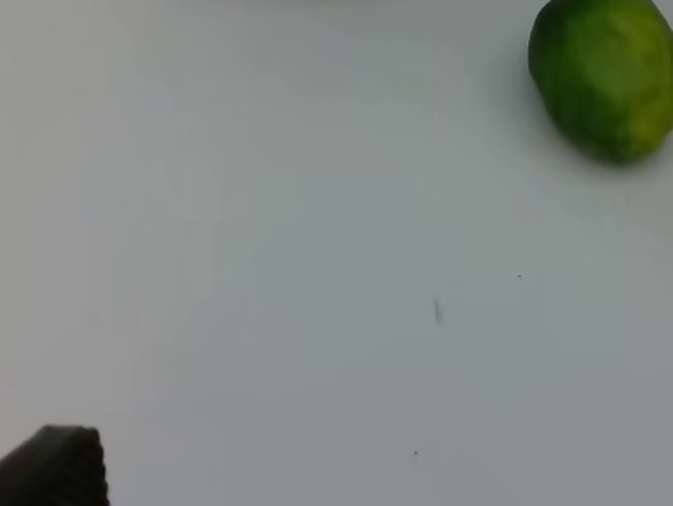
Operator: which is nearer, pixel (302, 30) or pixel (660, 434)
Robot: pixel (660, 434)
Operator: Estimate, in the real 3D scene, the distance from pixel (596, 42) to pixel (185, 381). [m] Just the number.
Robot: 0.218
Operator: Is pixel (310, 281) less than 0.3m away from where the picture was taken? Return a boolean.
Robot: False
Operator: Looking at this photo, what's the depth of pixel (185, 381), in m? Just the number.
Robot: 0.409
